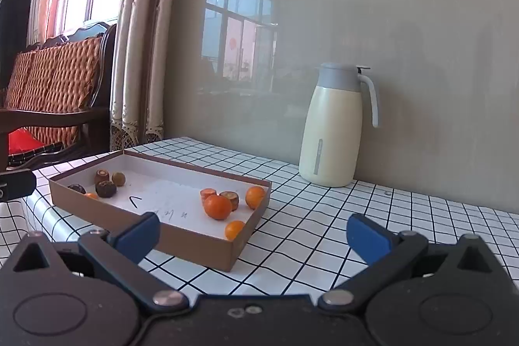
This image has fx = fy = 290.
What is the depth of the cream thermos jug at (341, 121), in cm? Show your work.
Physical size ≈ 27.1 cm
Edge pixels: (328, 187), (354, 65)
Apparent size = sqrt((354 - 328)^2 + (187 - 65)^2) = 125 px
Distance = focal length * physical size / apparent size = 290 * 27.1 / 125 = 62.9 cm
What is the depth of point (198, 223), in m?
0.421
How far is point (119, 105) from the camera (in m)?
0.890
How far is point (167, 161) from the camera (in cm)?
55.4
